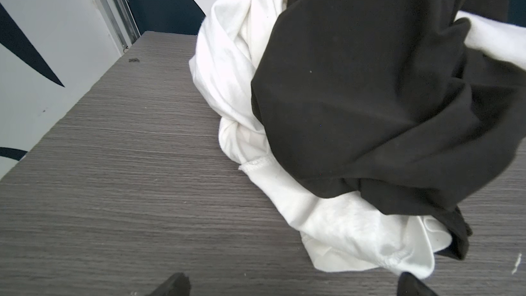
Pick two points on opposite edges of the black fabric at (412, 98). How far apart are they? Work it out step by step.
Real span ≈ 17.0 cm
Edge pixels: (271, 34), (517, 146)
Apparent span = √((517 - 271)² + (146 - 34)²) = 270 px
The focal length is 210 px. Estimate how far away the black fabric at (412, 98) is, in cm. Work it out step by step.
Depth = focal length · real span / apparent span = 210 · 17.0 / 270 = 13.2 cm
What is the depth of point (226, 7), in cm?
19.5
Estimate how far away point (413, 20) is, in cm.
13.8
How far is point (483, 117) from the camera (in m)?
0.13
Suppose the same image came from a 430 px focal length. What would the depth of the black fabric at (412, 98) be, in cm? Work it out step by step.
Depth = focal length · real span / apparent span = 430 · 17.0 / 270 = 27.1 cm
